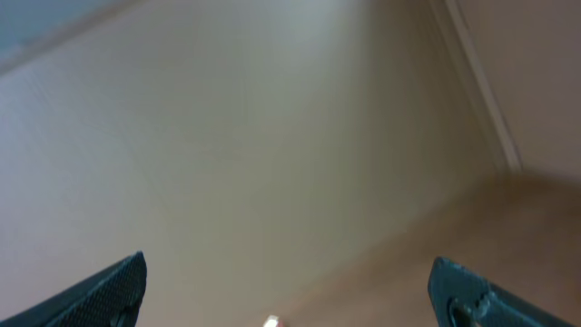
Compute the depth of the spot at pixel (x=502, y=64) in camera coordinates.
It's 23.9 inches away.
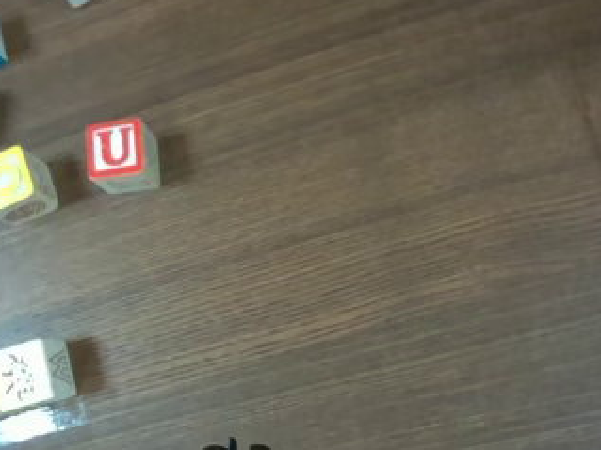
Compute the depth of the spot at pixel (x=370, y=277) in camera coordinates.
It's 12.4 inches away.
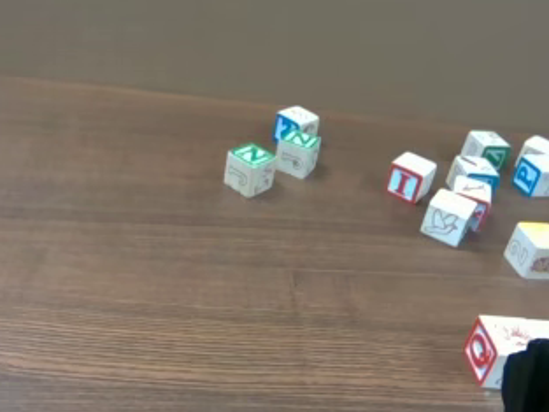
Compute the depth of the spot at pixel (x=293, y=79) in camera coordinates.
It's 24.3 inches away.
